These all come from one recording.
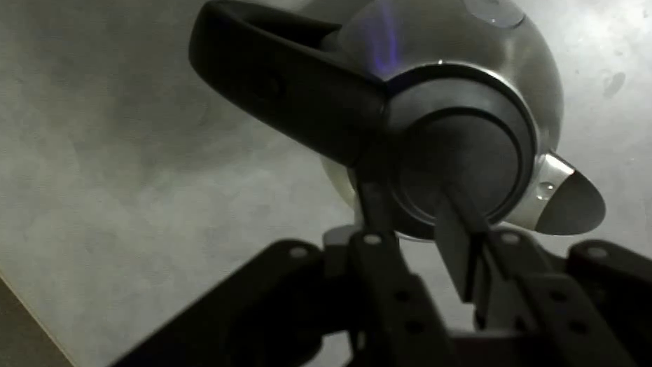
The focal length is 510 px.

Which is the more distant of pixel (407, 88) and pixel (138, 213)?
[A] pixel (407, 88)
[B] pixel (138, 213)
[B]

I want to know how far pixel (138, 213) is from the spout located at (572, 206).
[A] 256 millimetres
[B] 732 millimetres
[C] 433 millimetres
[C]

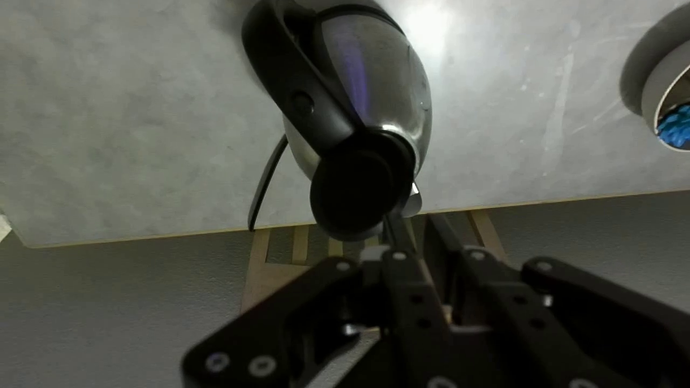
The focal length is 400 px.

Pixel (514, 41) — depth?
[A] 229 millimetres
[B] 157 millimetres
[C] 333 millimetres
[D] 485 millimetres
[D]

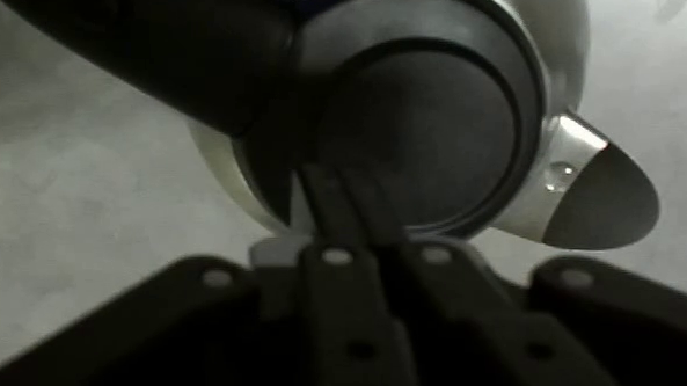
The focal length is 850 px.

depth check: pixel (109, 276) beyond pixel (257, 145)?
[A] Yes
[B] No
[A]

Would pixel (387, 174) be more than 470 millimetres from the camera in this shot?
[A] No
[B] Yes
[A]

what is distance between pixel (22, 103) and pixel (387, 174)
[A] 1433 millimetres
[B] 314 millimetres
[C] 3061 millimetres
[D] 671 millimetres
[B]

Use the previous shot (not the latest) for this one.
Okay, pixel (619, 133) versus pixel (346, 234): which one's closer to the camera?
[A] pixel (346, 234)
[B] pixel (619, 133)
[A]

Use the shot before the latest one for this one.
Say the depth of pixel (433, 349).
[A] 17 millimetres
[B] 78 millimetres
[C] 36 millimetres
[B]

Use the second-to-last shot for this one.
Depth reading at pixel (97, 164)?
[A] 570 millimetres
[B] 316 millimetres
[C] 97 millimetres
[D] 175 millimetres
[A]

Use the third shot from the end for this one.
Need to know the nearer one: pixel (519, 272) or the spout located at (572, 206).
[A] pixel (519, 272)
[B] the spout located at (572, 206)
[A]

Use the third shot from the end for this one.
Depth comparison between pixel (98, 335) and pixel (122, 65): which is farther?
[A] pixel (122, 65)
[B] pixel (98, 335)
[B]

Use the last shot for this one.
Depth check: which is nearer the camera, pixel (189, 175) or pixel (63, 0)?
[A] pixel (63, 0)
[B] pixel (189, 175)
[A]

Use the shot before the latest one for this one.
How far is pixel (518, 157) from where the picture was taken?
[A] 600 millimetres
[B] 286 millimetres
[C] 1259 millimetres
[A]

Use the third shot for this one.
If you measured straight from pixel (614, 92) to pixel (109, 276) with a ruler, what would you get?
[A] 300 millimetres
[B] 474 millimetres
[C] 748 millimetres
[A]

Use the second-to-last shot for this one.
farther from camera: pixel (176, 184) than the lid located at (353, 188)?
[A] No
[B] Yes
[B]

